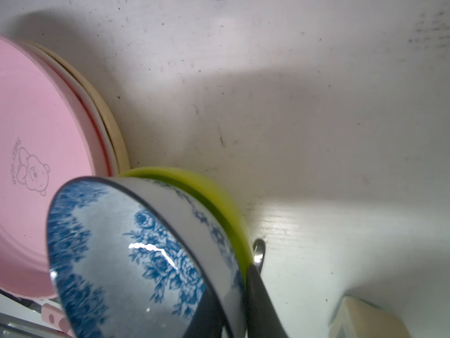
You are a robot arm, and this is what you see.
Operator: Suppose the pink plate seen at (33, 143) gets nudged to the right in the picture; would it end up more centred?
Robot: Yes.
Operator: Suppose two grippers wait at opposite side edges of the image. Which one, left or right, has the shorter reach to the blue-white bowl seen at (140, 249)?
Robot: Left.
